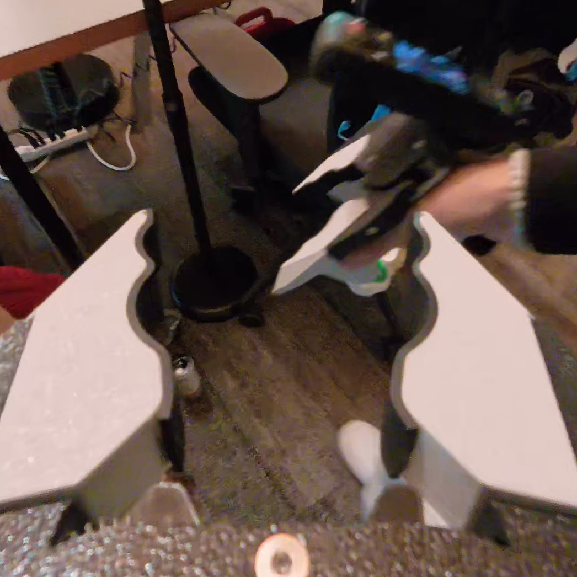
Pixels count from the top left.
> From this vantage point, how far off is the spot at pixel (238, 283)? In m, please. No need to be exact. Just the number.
1.21
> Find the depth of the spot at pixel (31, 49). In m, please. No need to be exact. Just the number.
0.58
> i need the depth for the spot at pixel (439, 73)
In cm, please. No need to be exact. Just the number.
23
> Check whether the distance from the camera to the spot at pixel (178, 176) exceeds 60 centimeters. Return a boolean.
True
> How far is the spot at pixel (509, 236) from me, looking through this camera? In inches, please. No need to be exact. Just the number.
11
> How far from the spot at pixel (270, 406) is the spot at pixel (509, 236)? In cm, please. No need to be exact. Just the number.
87
